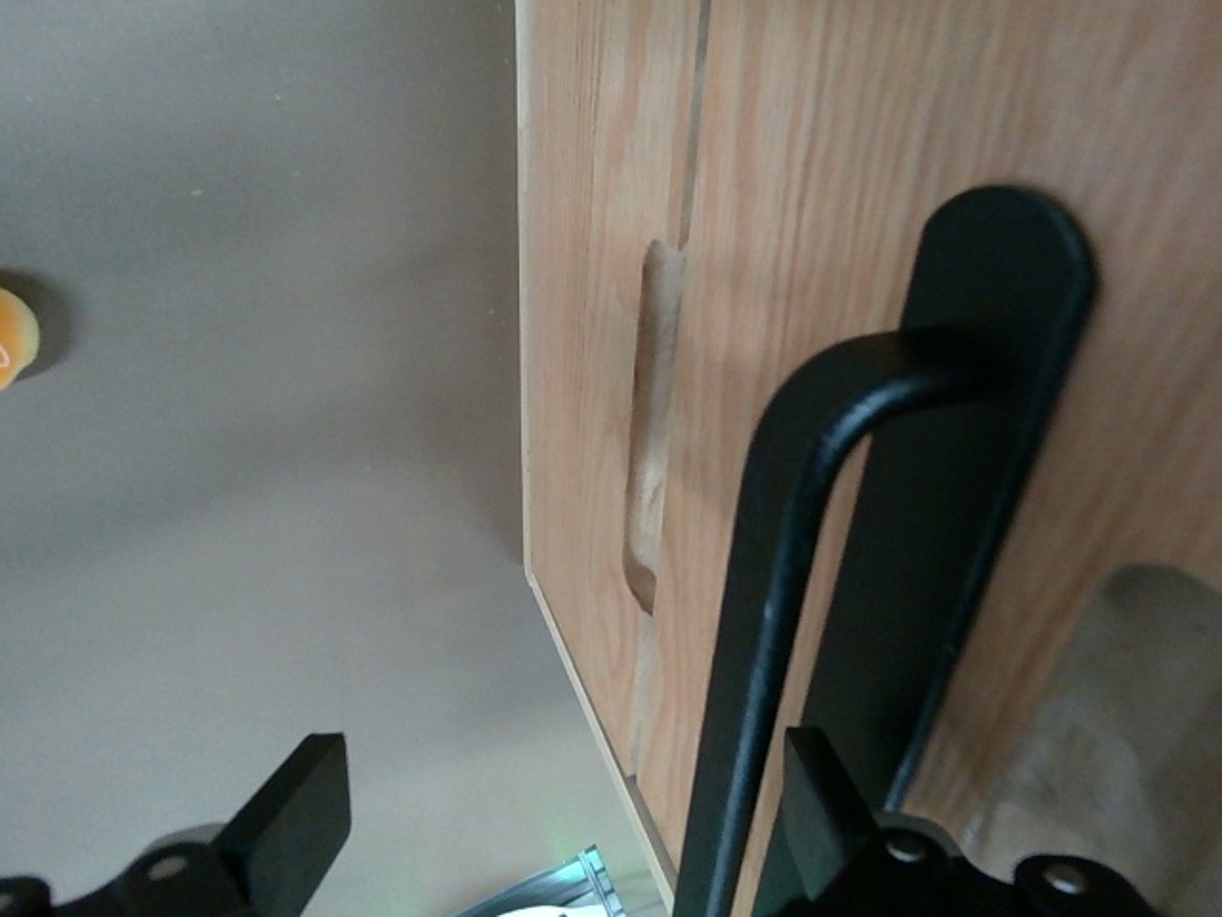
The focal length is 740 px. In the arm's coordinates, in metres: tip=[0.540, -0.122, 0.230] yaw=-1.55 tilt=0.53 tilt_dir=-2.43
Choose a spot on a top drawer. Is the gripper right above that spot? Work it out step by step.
Top drawer: at (841, 170)
Spot straight below the gripper: (413, 338)
Gap right in the image ~ 0.062 m
Gap up in the image ~ 0.105 m
Image right, in the arm's axes = (cos(yaw), sin(yaw)) = (cos(-1.55), sin(-1.55)) = (0.021, -1.000)
Image up, in the arm's axes = (-sin(yaw), cos(yaw)) = (1.000, 0.021)
Move = gap right * image right + gap up * image up = 0.062 * (0.021, -1.000) + 0.105 * (1.000, 0.021) = (0.106, -0.060) m
Goal = tip + move = (0.540, -0.122) + (0.106, -0.060) = (0.646, -0.182) m
Length of the move = sqrt(0.106**2 + (-0.060)**2) = 0.122 m
Lined up (within 0.02 m)? 0.122 >= 0.02, so no
